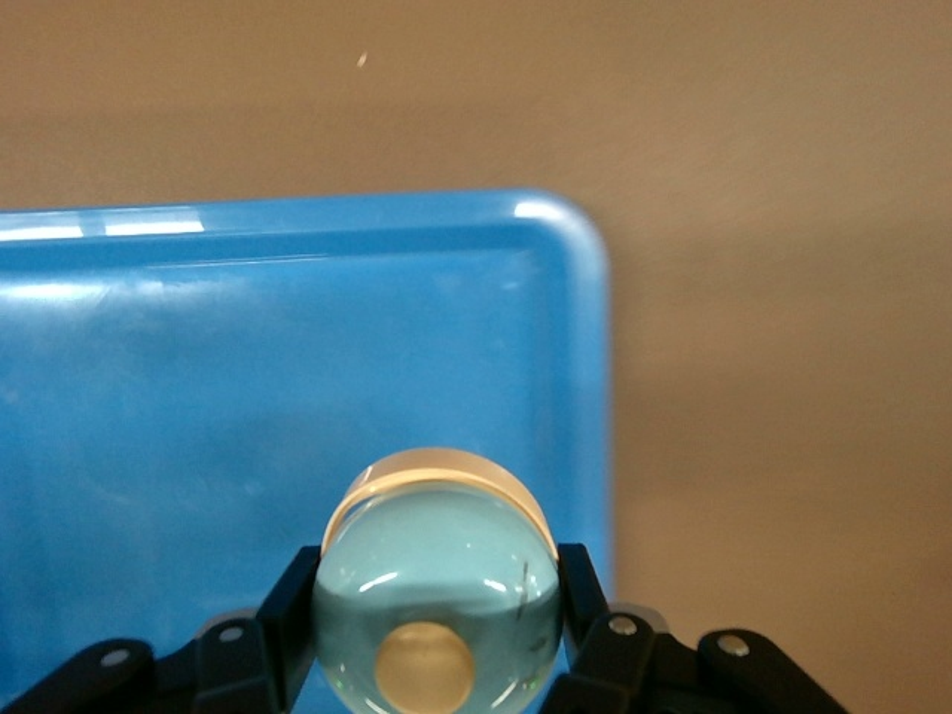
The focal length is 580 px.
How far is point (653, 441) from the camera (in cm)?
28.8
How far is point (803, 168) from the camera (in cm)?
26.9
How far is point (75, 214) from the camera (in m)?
0.223
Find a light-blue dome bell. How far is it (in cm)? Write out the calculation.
Pixel: (436, 558)
Endpoints: (316, 580), (558, 580)
Apparent span = 558 - 316 = 242 px
True span: about 5.6 cm
Distance from the camera = focal length * true span / apparent span = 580 * 5.6 / 242 = 13.4 cm
